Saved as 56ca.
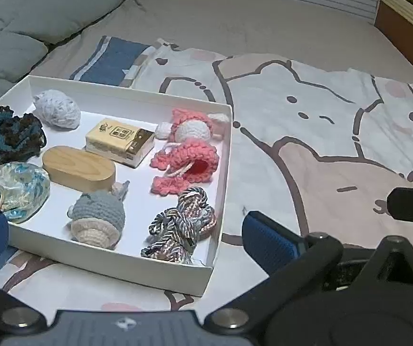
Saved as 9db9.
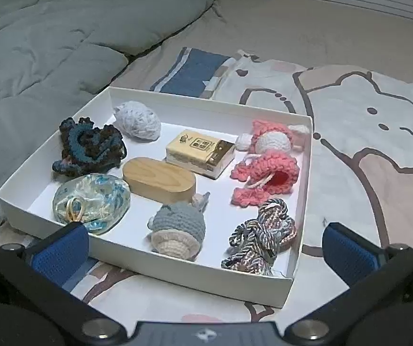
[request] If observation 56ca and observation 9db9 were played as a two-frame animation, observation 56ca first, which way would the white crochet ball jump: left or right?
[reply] right
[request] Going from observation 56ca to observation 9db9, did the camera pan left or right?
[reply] left
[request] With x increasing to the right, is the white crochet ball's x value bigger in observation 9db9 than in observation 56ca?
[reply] yes
